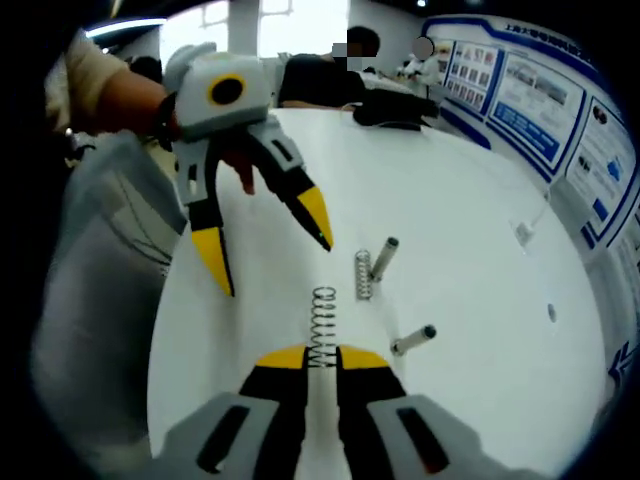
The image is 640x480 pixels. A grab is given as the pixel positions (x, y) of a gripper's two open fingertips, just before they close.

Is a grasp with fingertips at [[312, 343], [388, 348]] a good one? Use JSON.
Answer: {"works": false, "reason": "slips"}

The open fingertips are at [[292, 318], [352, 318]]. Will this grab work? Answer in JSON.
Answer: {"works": true}

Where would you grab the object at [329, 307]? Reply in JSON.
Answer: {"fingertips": [[299, 312], [346, 314]]}

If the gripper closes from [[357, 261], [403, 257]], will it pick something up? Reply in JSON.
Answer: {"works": true}

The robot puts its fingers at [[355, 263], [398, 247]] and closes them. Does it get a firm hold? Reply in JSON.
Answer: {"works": true}

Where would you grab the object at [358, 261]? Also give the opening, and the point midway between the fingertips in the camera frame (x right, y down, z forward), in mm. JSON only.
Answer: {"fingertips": [[367, 244], [394, 281]], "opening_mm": 46, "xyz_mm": [54, 14, 194]}

